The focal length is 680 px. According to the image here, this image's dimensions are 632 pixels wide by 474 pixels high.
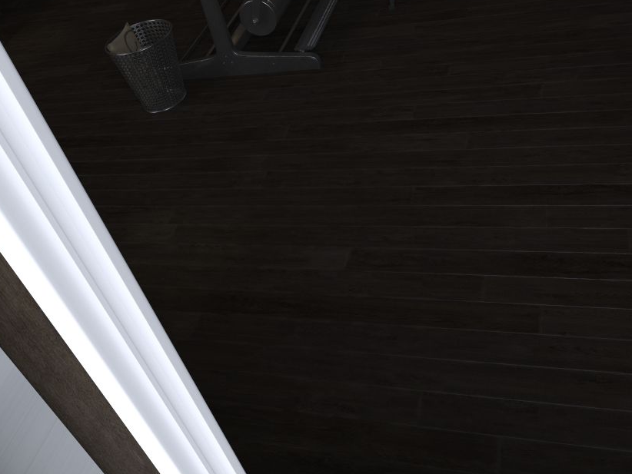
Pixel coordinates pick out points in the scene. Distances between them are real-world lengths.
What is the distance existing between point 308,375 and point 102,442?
3.86 ft

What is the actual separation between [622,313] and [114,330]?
6.44ft

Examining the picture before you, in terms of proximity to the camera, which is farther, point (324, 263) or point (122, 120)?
point (122, 120)

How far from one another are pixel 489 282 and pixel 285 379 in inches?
27.4

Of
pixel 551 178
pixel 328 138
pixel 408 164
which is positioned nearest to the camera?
pixel 551 178

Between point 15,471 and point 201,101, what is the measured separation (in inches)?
114

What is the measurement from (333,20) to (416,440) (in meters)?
2.62

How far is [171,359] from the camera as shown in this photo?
266mm

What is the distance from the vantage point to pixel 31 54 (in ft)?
14.6

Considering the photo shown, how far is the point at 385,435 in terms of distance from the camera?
1852 millimetres

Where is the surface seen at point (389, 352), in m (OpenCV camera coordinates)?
(0.22, 0.34, 2.04)

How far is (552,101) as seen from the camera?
2755 millimetres

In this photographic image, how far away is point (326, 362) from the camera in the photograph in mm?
2066

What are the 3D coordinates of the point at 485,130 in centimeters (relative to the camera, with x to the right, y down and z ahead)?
(67, -42, 271)

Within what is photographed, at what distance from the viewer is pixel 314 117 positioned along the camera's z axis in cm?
307

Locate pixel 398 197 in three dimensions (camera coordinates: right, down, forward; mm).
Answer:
(306, -149, 2539)

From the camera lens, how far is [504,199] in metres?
2.40

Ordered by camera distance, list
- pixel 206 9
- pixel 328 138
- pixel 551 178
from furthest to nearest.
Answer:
pixel 206 9 → pixel 328 138 → pixel 551 178

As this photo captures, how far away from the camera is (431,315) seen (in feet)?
6.90

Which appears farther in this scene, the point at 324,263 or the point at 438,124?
the point at 438,124

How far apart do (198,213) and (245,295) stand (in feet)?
1.80

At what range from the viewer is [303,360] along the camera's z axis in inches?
82.3

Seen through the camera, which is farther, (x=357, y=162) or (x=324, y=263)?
(x=357, y=162)
